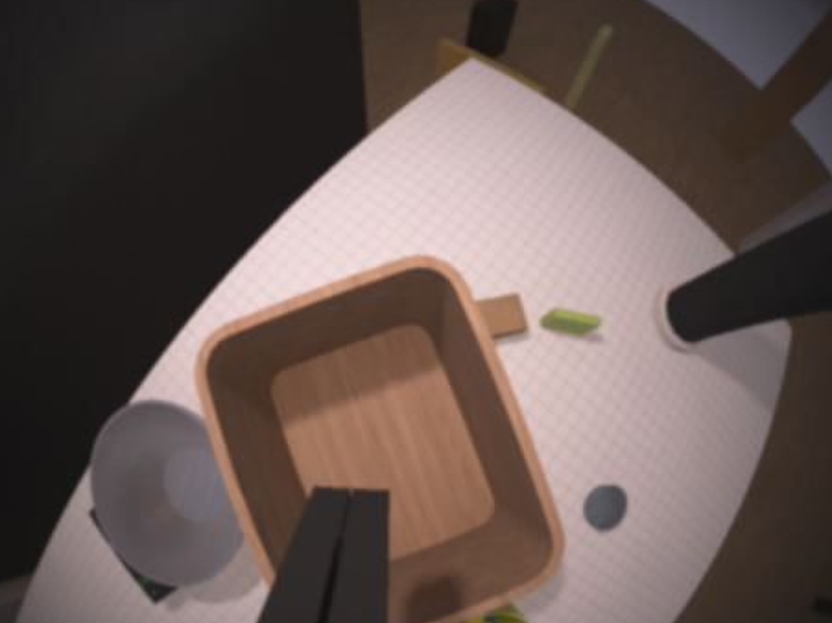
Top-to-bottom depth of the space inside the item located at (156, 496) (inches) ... 3 inches
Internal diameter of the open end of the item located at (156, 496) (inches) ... 7 inches
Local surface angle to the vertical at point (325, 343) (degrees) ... 1°
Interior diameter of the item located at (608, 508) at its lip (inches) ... 2 inches
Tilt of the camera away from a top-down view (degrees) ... 17°
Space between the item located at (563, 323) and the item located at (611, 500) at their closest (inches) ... 7 inches
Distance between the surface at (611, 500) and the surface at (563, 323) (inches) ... 8 inches
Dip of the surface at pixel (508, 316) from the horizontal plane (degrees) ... 0°
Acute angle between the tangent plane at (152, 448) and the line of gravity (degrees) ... 41°
